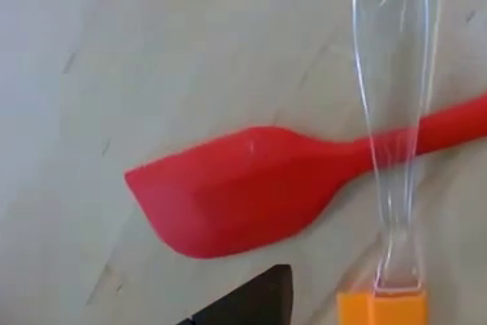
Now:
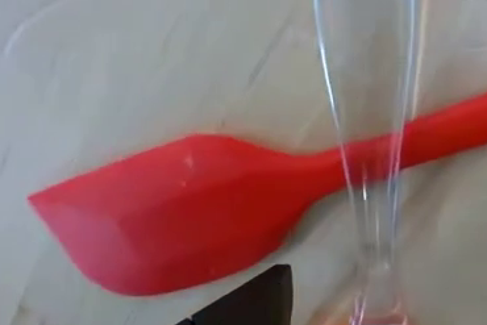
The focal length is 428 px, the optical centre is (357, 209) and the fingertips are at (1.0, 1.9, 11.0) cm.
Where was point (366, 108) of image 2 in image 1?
[389, 108]
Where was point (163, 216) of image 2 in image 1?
[228, 192]
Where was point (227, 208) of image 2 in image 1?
[277, 185]
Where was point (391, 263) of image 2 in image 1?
[408, 233]
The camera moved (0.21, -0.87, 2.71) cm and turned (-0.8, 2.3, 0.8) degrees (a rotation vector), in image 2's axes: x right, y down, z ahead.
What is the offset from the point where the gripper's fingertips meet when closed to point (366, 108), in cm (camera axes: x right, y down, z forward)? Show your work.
Match in image 1: (389, 108)
Lens distortion: small
Without the rotation = (389, 108) rotated by (0.8, -2.3, -0.8) degrees = (370, 102)
Shift in y = 102 - 108 = -6 px, too small to triangulate
Estimated depth: about 9.9 cm
Right of the camera = (x - centre x) * depth / focal length = (366 - 357) * 9.9 / 428 = 0.2 cm
Down from the camera = (y - centre y) * depth / focal length = (108 - 209) * 9.9 / 428 = -2.3 cm
Offset = (right, down, depth) - fingertips = (0.2, -2.3, 9.9) - (1.0, 1.9, 11.0) = (-0.8, -4.2, -1.1) cm
Is that point where the fingertips would close? no
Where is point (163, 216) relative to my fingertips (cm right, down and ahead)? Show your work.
Match in image 1: (228, 192)
Lens distortion: small
Without the rotation = (228, 192) rotated by (0.8, -2.3, -0.8) degrees = (209, 188)
Shift in x = 209 - 163 = 46 px
Pixels from centre = 209 - 357 = -148 px
Depth = (focal length * move right - pixels from centre * move ahead) / shift = (428 * 0.21 - (-148) * 2.71) / 46 = (89.88 - (-401.08)) / 46 = 490.96 / 46 = 10.7 cm
Right of the camera = (x - centre x) * depth / focal length = (163 - 357) * 10.7 / 428 = -4.8 cm
Down from the camera = (y - centre y) * depth / focal length = (216 - 209) * 10.7 / 428 = 0.2 cm
Offset = (right, down, depth) - fingertips = (-4.8, 0.2, 10.7) - (1.0, 1.9, 11.0) = (-5.8, -1.7, -0.3) cm
Is that point where the fingertips would close? no
